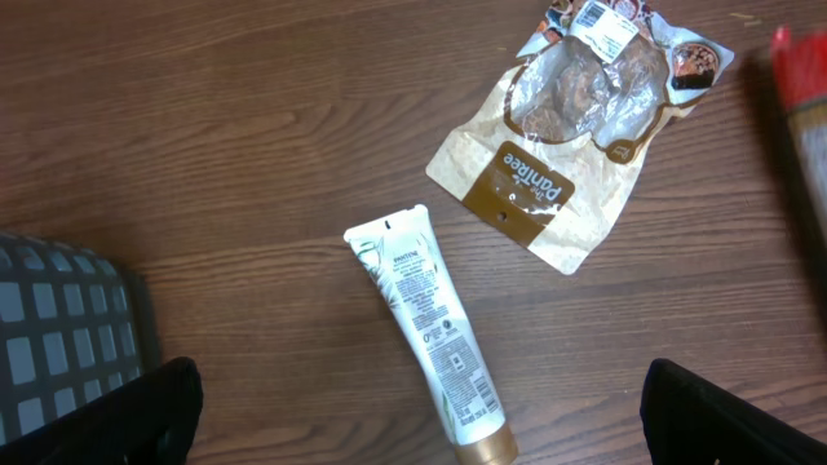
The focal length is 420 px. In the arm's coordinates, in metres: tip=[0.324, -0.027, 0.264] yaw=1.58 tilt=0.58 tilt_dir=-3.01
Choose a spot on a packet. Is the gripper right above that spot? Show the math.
Packet: pixel (538, 163)
Going straight down, the gripper lands at: (438, 312)
Error right in the image ≈ 0.083 m
Error up in the image ≈ 0.125 m
Image right, in the arm's axes = (cos(yaw), sin(yaw)) = (cos(1.58), sin(1.58)) = (-0.009, 1.000)
Image up, in the arm's axes = (-sin(yaw), cos(yaw)) = (-1.000, -0.009)
Move = error right · image right + error up · image up = 0.083 · (-0.009, 1.000) + 0.125 · (-1.000, -0.009) = (-0.126, 0.082) m
New position = tip + move = (0.324, -0.027) + (-0.126, 0.082) = (0.198, 0.055) m
Distance to move = √((-0.126)² + 0.082²) = 0.150 m
Lined up (within 0.02 m)? 0.150 ≥ 0.02, so no
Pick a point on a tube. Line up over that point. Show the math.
Tube: pixel (394, 246)
Going straight down, the gripper lands at: (438, 312)
Error right in the image ≈ -0.036 m
Error up in the image ≈ 0.053 m
Image right, in the arm's axes = (cos(yaw), sin(yaw)) = (cos(1.58), sin(1.58)) = (-0.009, 1.000)
Image up, in the arm's axes = (-sin(yaw), cos(yaw)) = (-1.000, -0.009)
Move = error right · image right + error up · image up = -0.036 · (-0.009, 1.000) + 0.053 · (-1.000, -0.009) = (-0.053, -0.036) m
New position = tip + move = (0.324, -0.027) + (-0.053, -0.036) = (0.271, -0.063) m
Distance to move = √((-0.053)² + (-0.036)²) = 0.064 m
Lined up before the move (within 0.02 m)? 0.064 ≥ 0.02, so no
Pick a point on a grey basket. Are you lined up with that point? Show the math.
Grey basket: pixel (79, 341)
Going straight down, the gripper lands at: (438, 312)
Error right in the image ≈ -0.242 m
Error up in the image ≈ -0.020 m
Image right, in the arm's axes = (cos(yaw), sin(yaw)) = (cos(1.58), sin(1.58)) = (-0.009, 1.000)
Image up, in the arm's axes = (-sin(yaw), cos(yaw)) = (-1.000, -0.009)
Move = error right · image right + error up · image up = -0.242 · (-0.009, 1.000) + (-0.020) · (-1.000, -0.009) = (0.022, -0.242) m
New position = tip + move = (0.324, -0.027) + (0.022, -0.242) = (0.346, -0.269) m
Distance to move = √(0.022² + (-0.242)²) = 0.243 m
Lined up (within 0.02 m)? 0.243 ≥ 0.02, so no
